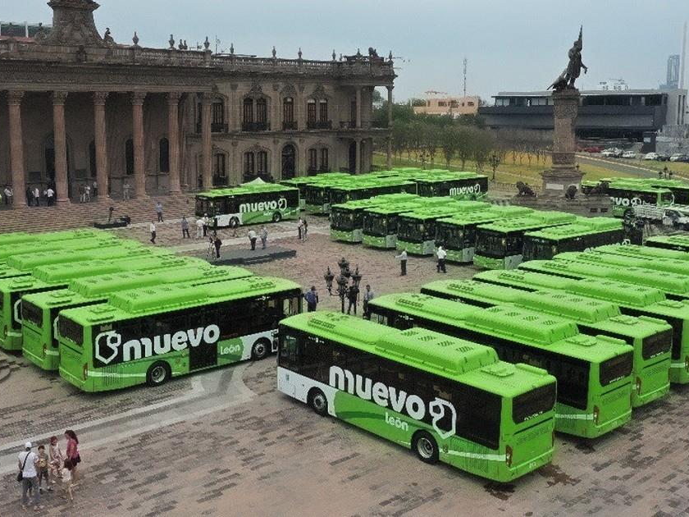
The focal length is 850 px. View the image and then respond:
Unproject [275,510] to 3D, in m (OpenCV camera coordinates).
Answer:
(-1.40, 5.07, 17.10)

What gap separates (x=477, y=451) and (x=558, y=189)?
150 feet

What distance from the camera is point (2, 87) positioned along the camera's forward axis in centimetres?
5256

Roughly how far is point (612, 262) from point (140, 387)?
17.7 m

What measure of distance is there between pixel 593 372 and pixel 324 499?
22.7 ft

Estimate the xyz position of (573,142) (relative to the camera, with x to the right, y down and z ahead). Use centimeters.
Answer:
(1640, -832, 6180)

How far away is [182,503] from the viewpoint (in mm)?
17361

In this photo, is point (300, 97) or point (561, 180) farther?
point (300, 97)

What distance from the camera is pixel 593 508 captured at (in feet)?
57.4

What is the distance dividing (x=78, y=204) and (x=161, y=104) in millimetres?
13503

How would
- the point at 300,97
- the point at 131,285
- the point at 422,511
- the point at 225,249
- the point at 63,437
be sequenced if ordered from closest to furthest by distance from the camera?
1. the point at 422,511
2. the point at 63,437
3. the point at 131,285
4. the point at 225,249
5. the point at 300,97

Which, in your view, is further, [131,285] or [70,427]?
[131,285]

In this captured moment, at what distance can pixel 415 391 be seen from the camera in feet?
63.3

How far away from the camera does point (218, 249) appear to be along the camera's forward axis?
43.4 metres

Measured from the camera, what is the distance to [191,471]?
1892cm

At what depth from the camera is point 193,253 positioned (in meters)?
45.5

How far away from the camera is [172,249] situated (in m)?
46.3

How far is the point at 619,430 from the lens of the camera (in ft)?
70.9

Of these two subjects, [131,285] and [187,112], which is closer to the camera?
[131,285]

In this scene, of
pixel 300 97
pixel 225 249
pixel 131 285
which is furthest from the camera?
pixel 300 97

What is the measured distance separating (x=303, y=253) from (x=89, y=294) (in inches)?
851

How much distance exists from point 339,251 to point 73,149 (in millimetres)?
25839

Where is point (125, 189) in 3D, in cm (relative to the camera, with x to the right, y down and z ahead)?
(-1576, -492, 6062)
